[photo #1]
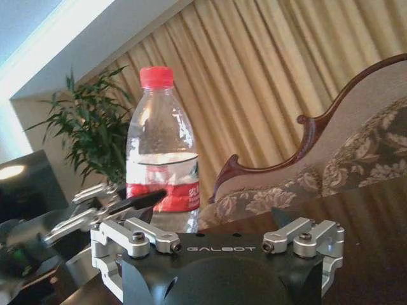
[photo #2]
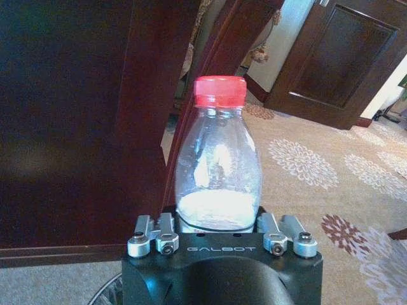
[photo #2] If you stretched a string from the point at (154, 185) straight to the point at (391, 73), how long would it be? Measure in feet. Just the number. 7.0
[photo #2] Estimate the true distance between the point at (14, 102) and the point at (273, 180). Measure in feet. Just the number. 3.5
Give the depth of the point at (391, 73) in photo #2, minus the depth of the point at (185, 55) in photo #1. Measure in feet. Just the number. -1.7
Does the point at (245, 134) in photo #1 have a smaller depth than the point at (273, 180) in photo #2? no
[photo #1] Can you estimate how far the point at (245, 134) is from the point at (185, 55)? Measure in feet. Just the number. 3.3
